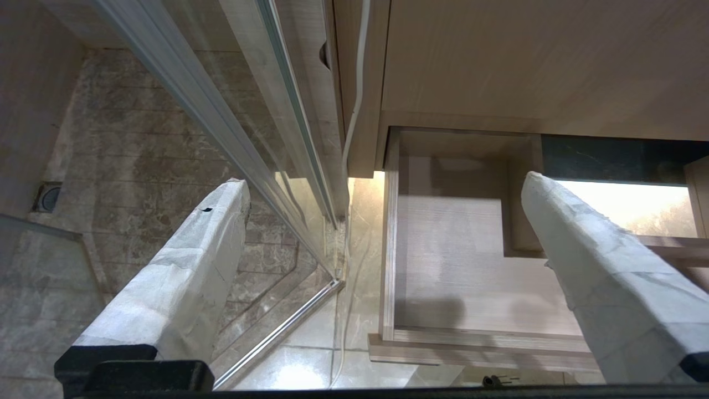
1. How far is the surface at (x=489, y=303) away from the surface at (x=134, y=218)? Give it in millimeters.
829 mm
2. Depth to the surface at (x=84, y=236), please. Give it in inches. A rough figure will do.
34 in
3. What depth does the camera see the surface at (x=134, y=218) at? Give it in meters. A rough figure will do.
0.88 m
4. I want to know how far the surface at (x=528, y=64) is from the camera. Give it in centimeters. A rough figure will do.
40 cm
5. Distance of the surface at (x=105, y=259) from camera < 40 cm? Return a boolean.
false
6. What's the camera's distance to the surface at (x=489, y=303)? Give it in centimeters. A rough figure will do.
64 cm
